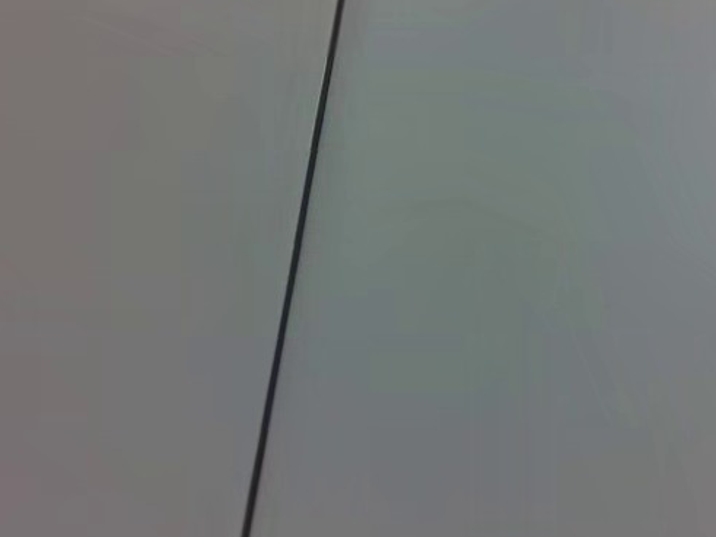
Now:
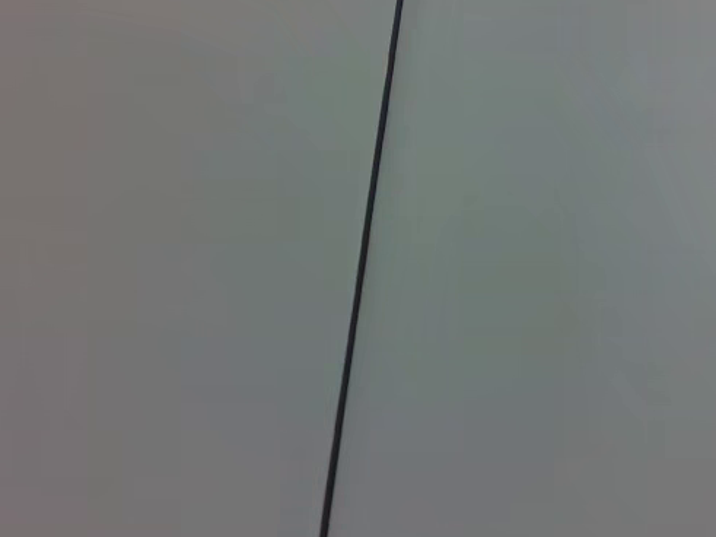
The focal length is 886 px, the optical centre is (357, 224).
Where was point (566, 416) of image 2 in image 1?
[496, 407]
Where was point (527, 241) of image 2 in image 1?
[462, 229]
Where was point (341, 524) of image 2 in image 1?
[263, 517]
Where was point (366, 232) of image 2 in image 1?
[300, 218]
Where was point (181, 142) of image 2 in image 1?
[109, 122]
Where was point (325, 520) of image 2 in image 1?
[246, 512]
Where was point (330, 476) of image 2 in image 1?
[253, 467]
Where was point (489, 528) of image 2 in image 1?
[413, 521]
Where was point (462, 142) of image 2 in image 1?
[401, 127]
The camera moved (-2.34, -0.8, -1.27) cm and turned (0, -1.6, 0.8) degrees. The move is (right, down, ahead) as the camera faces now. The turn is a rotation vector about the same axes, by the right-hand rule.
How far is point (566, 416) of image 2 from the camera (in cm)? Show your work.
Match in image 1: (496, 407)
Lens distortion: small
Corrected for the turn = (496, 407) rotated by (0, 1.6, -0.8) degrees = (524, 406)
Disparity in x = 524 − 566 = -42 px
Pixels from centre = 524 − 357 = 167 px
Depth = (focal length × move right − pixels from centre × move ahead) / disparity = (886 × (-2.34) − 167 × (-1.27)) / (-42) = (-2073.24 − (-212.09)) / (-42) = -1861.15 / (-42) = 44.3 cm
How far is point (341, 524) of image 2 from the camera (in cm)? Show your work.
Match in image 1: (263, 517)
Lens distortion: small
Corrected for the turn = (263, 517) rotated by (0, 1.6, -0.8) degrees = (292, 517)
Disparity in x = 292 − 341 = -49 px
Pixels from centre = 292 − 357 = -65 px
Depth = (focal length × move right − pixels from centre × move ahead) / disparity = (886 × (-2.34) − (-65) × (-1.27)) / (-49) = (-2073.24 − 82.55) / (-49) = -2155.79 / (-49) = 44.0 cm
